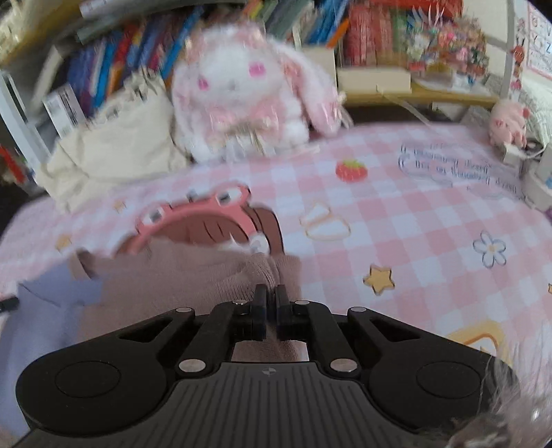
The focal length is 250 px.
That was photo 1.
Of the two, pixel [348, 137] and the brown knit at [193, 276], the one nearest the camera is the brown knit at [193, 276].
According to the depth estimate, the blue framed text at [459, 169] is 25.2 cm from the camera.
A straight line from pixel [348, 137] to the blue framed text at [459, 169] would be 15.9 cm long.
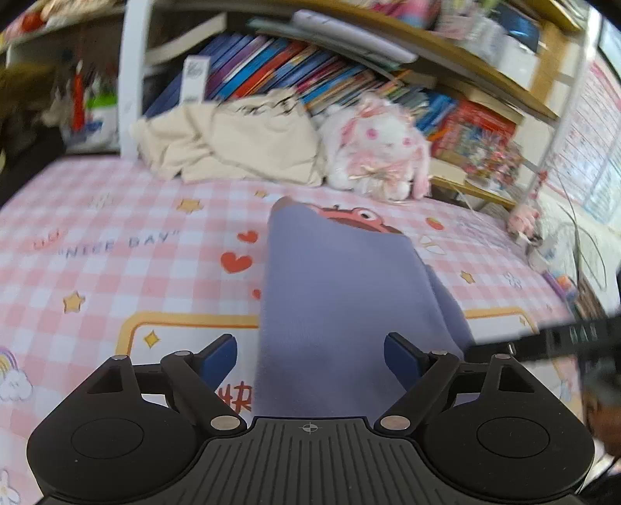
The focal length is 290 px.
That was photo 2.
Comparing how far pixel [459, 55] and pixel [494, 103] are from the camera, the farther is pixel [494, 103].
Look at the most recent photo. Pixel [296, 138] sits 45.8 cm from the camera.
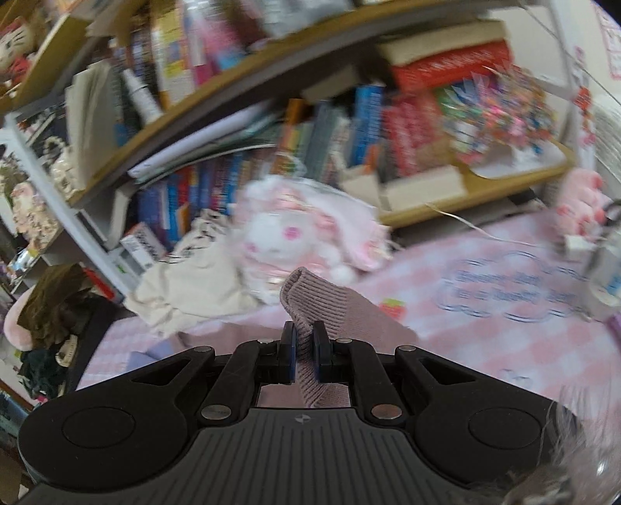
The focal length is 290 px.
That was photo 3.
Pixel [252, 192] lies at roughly 37.3 cm from the camera.
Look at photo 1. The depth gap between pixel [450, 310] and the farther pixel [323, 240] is 6.8 cm.
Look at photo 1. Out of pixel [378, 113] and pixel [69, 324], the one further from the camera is pixel [378, 113].
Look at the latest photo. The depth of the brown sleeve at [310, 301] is 15.1 cm.
